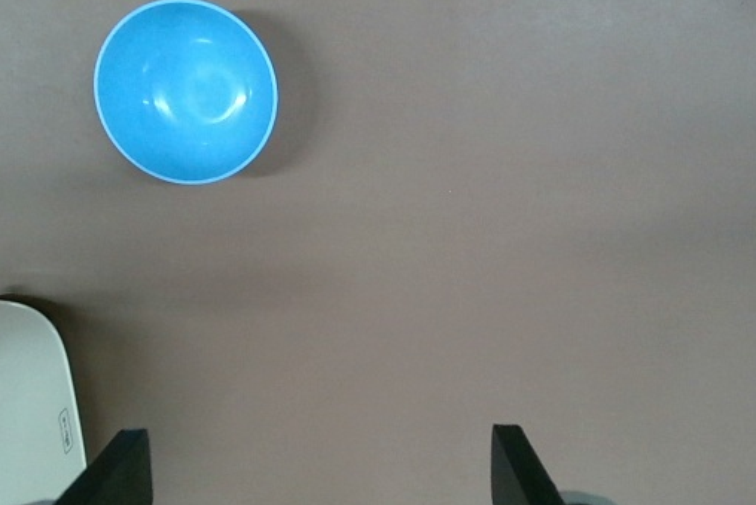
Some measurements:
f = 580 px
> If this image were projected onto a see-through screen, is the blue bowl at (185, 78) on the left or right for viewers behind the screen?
right
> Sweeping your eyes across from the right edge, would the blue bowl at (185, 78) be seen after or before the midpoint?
after
